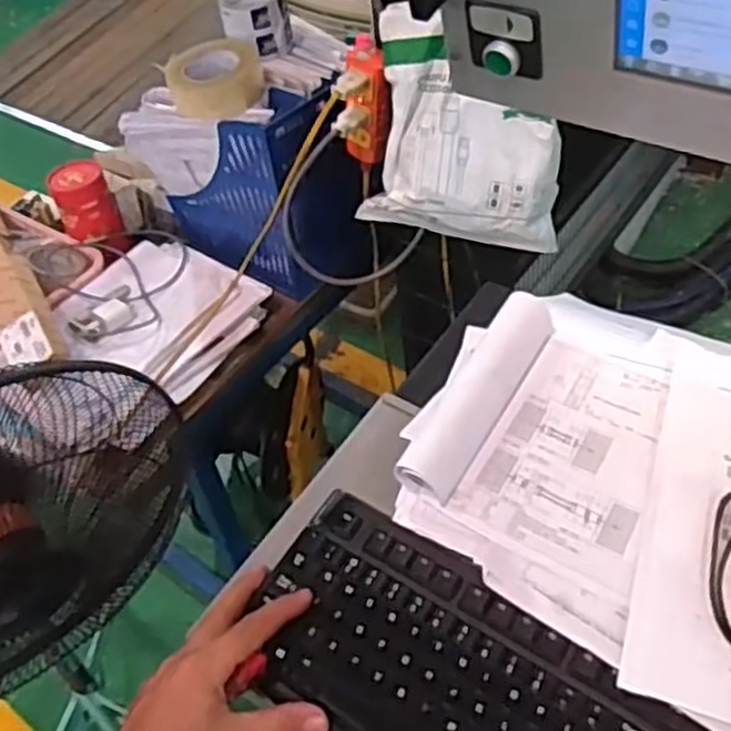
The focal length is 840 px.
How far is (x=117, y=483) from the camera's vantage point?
114.3 centimetres

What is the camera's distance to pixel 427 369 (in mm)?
780

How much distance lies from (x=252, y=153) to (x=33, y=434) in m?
0.47

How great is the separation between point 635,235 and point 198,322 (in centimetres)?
174.7

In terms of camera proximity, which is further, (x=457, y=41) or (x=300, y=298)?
(x=300, y=298)

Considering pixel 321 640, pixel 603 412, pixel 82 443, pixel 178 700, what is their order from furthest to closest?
pixel 82 443, pixel 603 412, pixel 321 640, pixel 178 700

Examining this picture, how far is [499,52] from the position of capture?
0.61 metres

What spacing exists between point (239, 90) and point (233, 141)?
7.0 cm

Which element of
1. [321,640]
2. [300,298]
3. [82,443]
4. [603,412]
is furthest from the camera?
[300,298]

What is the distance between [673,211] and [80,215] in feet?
6.44

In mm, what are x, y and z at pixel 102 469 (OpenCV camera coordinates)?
(-349, 136, 1126)

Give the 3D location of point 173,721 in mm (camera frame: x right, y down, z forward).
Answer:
(-119, 219, 541)

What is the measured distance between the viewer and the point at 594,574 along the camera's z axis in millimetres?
613

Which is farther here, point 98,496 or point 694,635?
point 98,496

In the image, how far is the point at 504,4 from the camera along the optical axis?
58.4cm

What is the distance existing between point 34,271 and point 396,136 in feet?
2.11

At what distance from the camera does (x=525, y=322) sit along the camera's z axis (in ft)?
2.45

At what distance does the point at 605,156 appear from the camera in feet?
6.11

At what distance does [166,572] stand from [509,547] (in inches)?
53.48

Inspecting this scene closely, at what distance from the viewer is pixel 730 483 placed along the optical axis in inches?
25.44

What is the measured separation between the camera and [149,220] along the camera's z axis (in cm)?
144.9

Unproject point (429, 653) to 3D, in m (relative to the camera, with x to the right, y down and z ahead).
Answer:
(0.044, 0.197, 0.596)

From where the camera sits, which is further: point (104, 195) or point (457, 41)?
point (104, 195)
